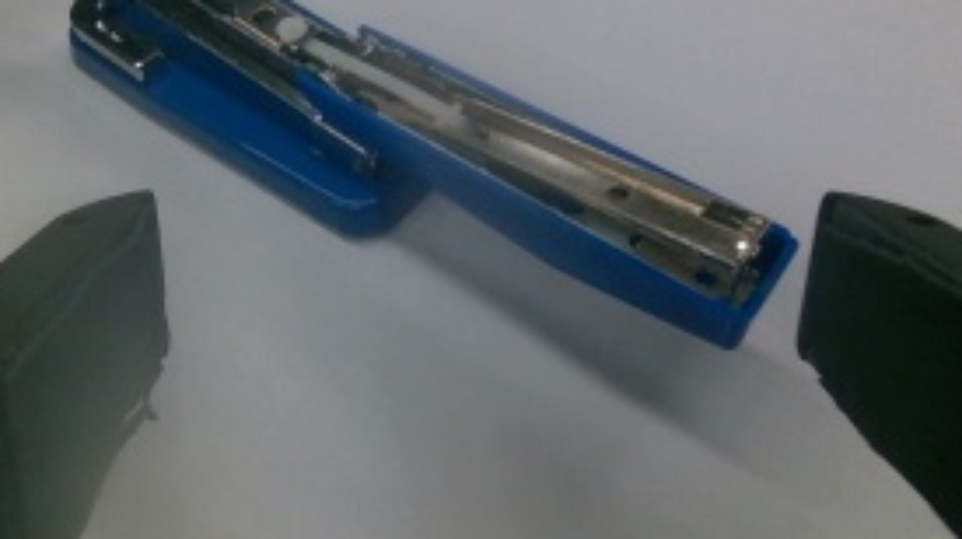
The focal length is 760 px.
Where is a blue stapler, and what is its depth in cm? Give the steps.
Pixel: (323, 106)
Endpoints: (365, 233), (448, 67)
Apparent span = sqrt((448 - 365)^2 + (233 - 67)^2) = 186 px
Physical span: about 4.5 cm
Depth = focal length * physical span / apparent span = 760 * 4.5 / 186 = 18.4 cm
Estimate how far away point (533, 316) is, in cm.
17.3
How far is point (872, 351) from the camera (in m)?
0.081
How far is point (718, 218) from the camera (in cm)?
13.9
